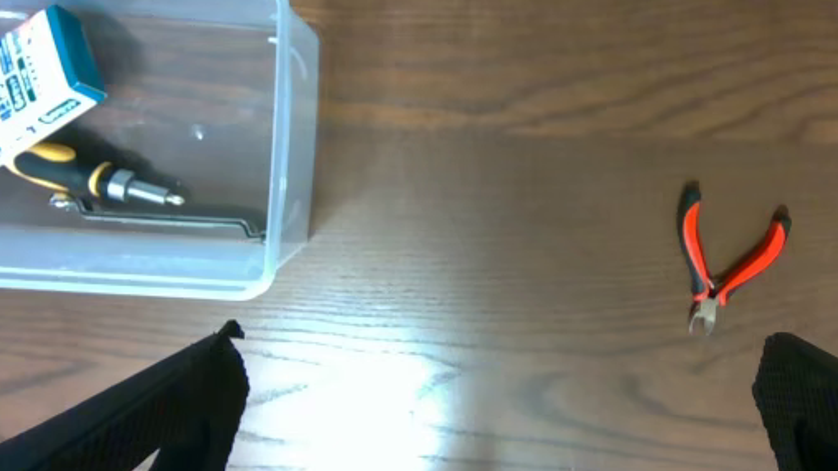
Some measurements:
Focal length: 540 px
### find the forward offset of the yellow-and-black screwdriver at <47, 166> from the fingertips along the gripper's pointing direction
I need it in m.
Approximately 0.264 m

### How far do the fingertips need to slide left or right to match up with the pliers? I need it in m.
Right: 0.161 m

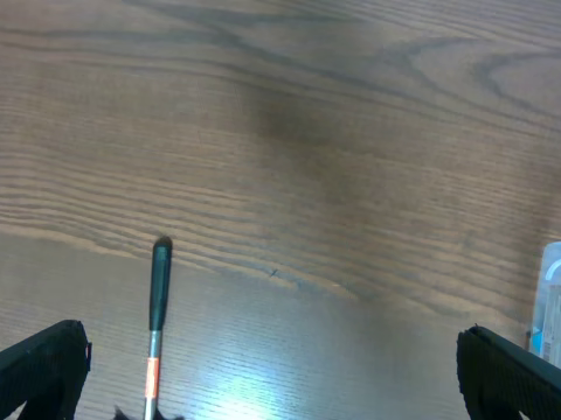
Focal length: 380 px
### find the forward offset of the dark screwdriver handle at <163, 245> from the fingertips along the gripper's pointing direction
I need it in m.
Approximately 0.244 m

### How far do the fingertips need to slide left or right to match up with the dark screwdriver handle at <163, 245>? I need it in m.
Left: 0.107 m

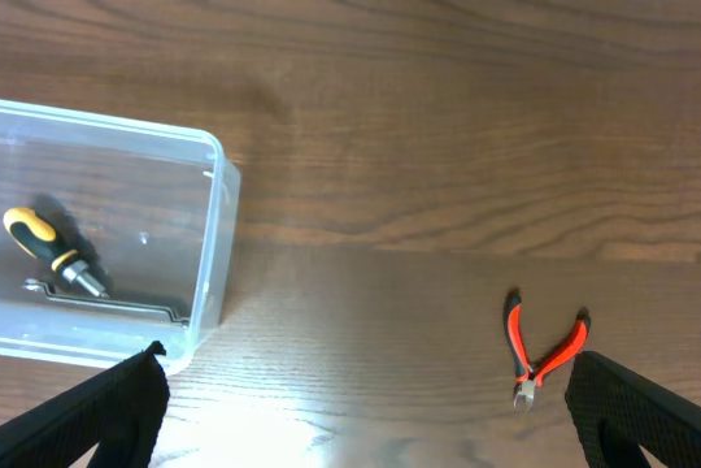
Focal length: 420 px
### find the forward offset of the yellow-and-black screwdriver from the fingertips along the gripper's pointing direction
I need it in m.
Approximately 0.265 m

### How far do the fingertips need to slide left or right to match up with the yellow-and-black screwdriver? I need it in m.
Left: 0.293 m

